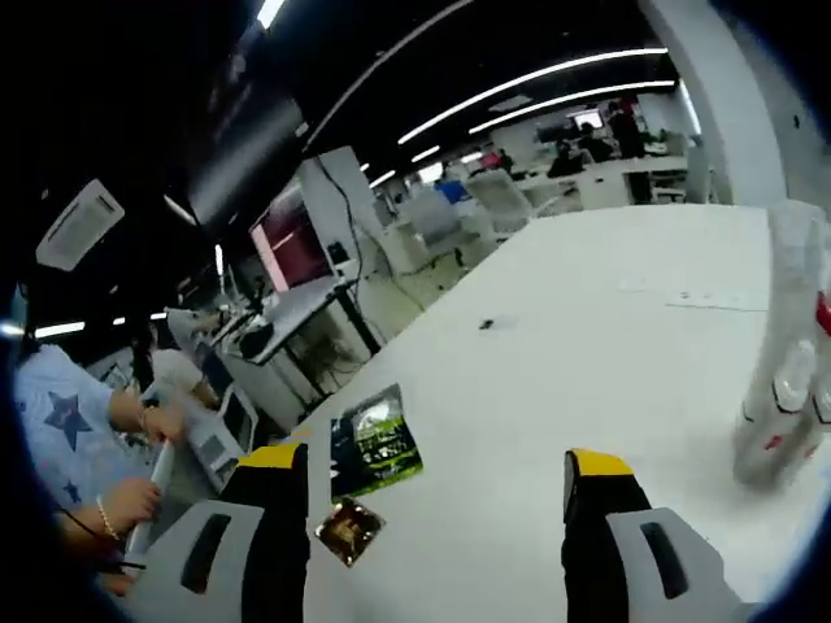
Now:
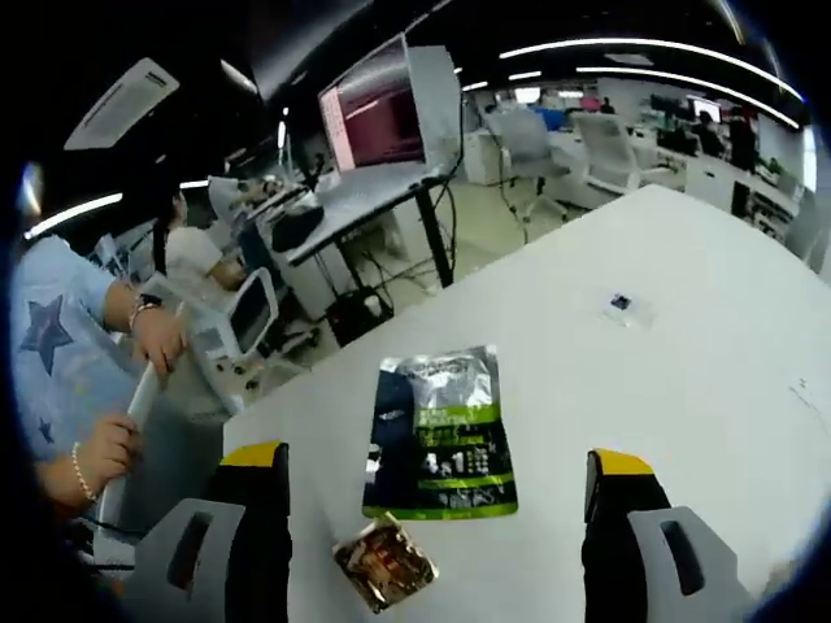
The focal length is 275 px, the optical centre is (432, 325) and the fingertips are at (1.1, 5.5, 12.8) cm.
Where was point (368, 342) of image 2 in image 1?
[323, 407]
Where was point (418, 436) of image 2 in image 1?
[358, 446]
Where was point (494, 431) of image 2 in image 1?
[402, 428]
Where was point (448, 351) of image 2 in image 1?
[372, 394]
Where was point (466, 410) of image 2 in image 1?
[384, 423]
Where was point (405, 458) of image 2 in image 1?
[352, 462]
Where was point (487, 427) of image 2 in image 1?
[398, 427]
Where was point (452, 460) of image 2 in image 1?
[380, 452]
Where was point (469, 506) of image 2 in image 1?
[393, 474]
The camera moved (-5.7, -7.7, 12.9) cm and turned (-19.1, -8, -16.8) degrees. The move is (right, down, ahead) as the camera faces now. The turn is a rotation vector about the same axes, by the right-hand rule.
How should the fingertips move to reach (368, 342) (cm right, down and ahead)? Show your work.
Same point in image 1: (323, 407)
Lens distortion: too large to triangulate
Depth ≈ 32.0 cm
Right of the camera ≈ -7.6 cm
Down from the camera ≈ 2.0 cm
From the fingertips = (right, down, depth) − fingertips = (-7.6, 2.0, 32.0) − (1.1, 5.5, 12.8) = (-8.7, -3.5, 19.2) cm
Would the fingertips close on that exact spot? no
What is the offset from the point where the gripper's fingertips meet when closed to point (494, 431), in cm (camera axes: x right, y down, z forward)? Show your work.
Same point in image 1: (402, 428)
Lens distortion: small
Corrected for the turn = (402, 428) rotated by (19.1, 8, 16.8) degrees = (427, 326)
Parallax in y = 326 − 431 = -105 px
Pixels from centre = 326 − 325 = 1 px
Depth = (focal length × move down − pixels from centre × move ahead) / parallax = (275 × (-7.7) − 1 × 12.9) / (-105) = (-2117.5 − 12.9) / (-105) = -2130.4 / (-105) = 20.3 cm
Right of the camera ≈ 4.9 cm
Down from the camera ≈ 8.4 cm
From the fingertips = (right, down, depth) − fingertips = (4.9, 8.4, 20.3) − (1.1, 5.5, 12.8) = (3.8, 2.9, 7.5) cm
Would the fingertips close on that exact spot? no
